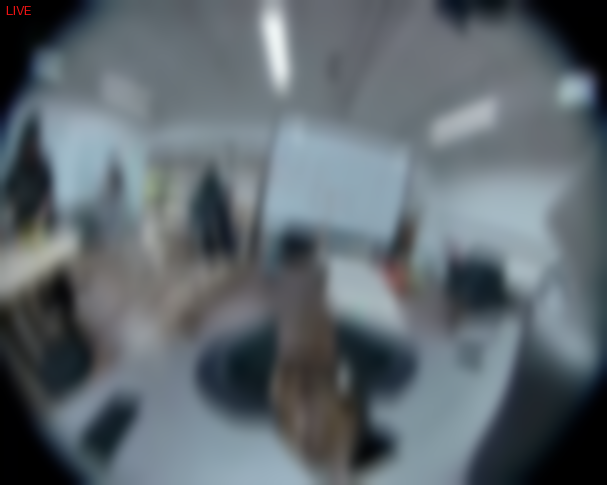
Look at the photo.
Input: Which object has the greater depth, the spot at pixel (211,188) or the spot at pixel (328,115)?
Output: The farther one is the spot at pixel (328,115).
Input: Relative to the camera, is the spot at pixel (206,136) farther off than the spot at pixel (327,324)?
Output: yes
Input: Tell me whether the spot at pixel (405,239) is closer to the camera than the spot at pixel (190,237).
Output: no
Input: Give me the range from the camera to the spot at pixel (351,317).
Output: It's roughly 0.10 m from the lens.
